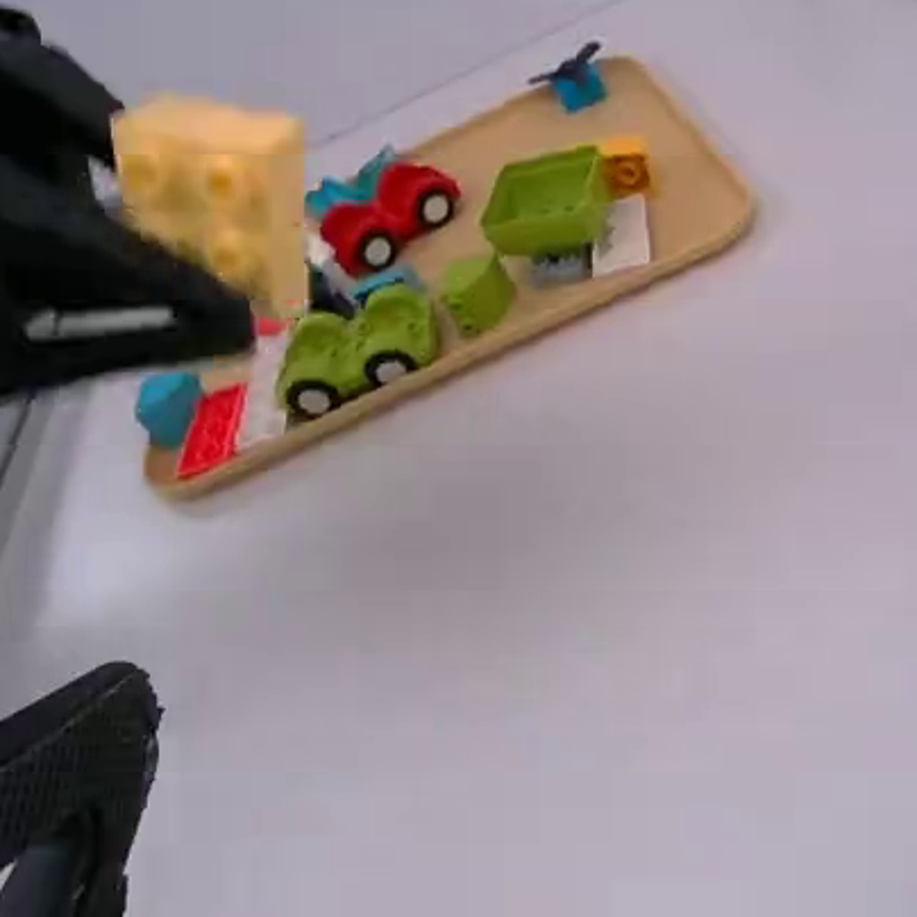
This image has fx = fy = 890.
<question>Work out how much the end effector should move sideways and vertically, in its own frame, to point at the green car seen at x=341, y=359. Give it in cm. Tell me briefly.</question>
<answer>Shift 13.3 centimetres to the left and 13.0 centimetres down.</answer>
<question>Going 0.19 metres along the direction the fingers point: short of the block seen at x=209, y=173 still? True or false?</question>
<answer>false</answer>
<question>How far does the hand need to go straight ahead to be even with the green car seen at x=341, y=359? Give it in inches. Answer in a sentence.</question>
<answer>Measured along the approach axis, the fingertips are short of the green car seen at x=341, y=359 by 14.8 inches.</answer>
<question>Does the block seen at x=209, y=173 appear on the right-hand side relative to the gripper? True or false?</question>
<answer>false</answer>
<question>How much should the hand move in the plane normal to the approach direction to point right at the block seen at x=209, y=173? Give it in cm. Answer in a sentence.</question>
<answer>It's 7.2 centimetres to the left and 3.4 centimetres up in the gripper's frame.</answer>
